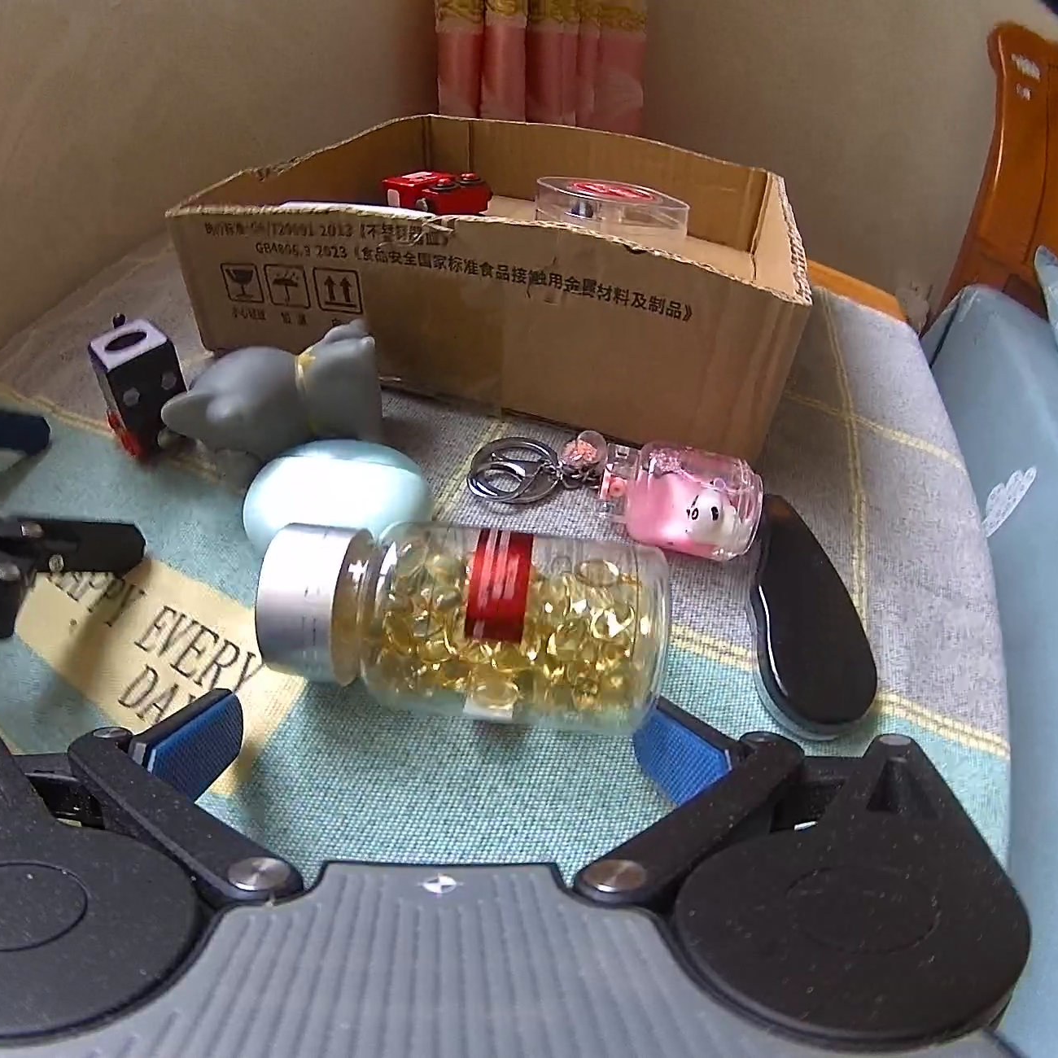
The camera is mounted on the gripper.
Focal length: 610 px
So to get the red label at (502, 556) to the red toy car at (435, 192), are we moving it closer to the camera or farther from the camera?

farther

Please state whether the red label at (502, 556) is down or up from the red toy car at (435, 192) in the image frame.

down

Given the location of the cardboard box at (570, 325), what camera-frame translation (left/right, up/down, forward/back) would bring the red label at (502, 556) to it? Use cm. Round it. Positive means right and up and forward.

(3, 8, 5)

